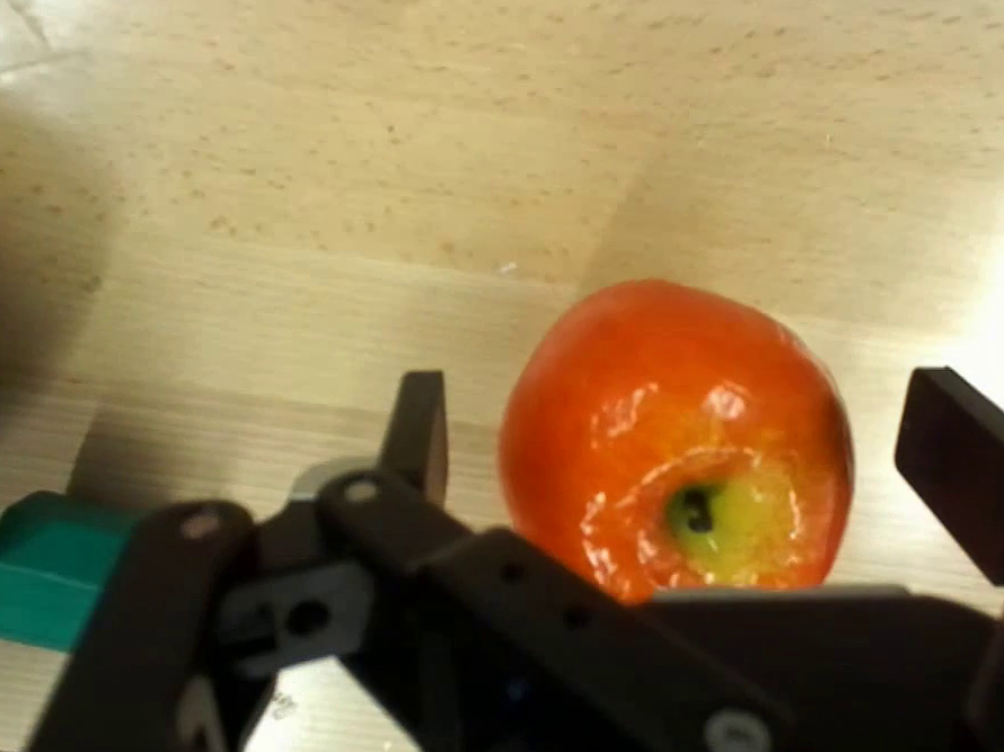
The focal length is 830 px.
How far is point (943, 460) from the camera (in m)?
0.146
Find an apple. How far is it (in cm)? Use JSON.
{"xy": [677, 433], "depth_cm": 15.9}
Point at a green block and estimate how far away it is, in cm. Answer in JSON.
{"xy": [51, 551], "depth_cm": 21.4}
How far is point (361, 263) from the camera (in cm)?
23.4
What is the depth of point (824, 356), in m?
0.237
